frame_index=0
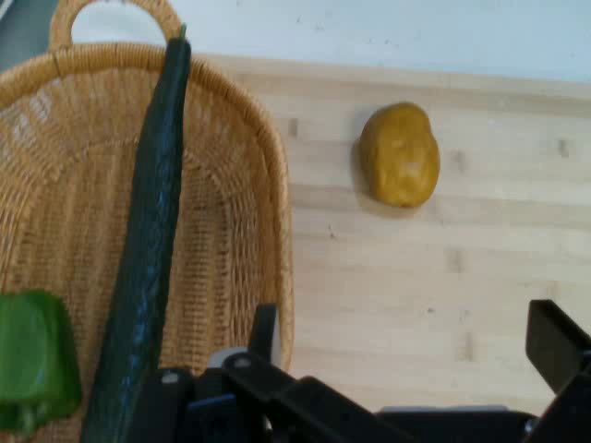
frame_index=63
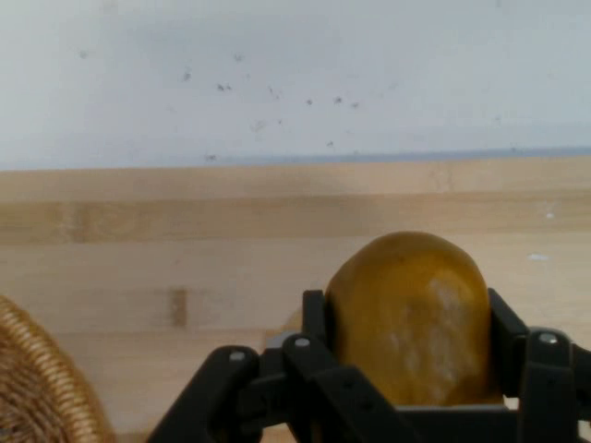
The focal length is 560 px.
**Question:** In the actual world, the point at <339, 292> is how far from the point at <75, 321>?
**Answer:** About 17.5 cm

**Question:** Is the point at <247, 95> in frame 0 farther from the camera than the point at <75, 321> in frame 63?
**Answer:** Yep

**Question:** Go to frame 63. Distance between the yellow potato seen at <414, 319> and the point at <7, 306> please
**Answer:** About 15.6 cm

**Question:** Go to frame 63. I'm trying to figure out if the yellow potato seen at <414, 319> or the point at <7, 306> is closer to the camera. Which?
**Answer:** The yellow potato seen at <414, 319>

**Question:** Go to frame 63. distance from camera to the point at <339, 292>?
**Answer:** About 17.2 cm

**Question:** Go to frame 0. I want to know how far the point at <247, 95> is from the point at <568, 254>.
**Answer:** About 30.0 cm

